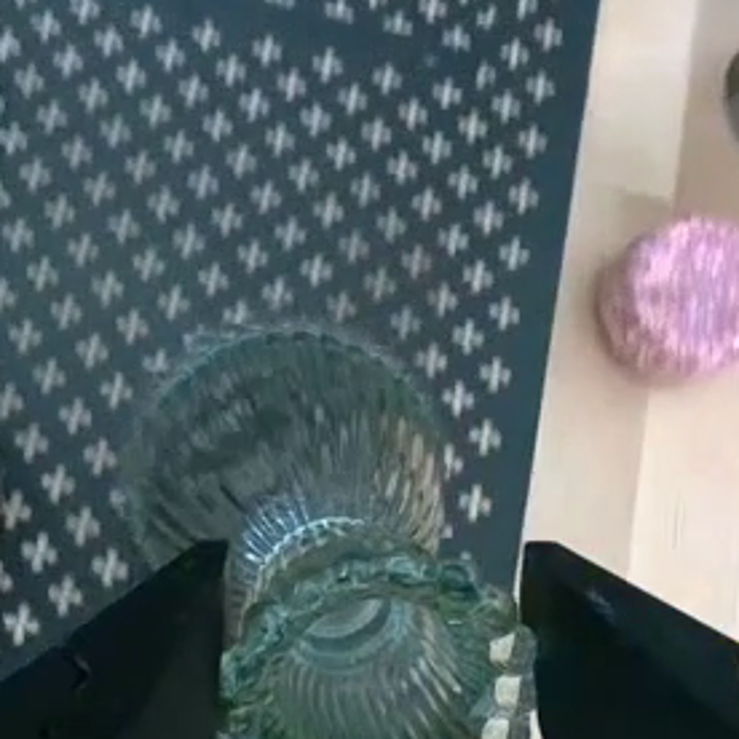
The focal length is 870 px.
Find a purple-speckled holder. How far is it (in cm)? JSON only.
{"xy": [692, 287], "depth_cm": 33.0}
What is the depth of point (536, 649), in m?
0.098
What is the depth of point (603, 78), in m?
0.387
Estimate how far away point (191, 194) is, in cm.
21.5
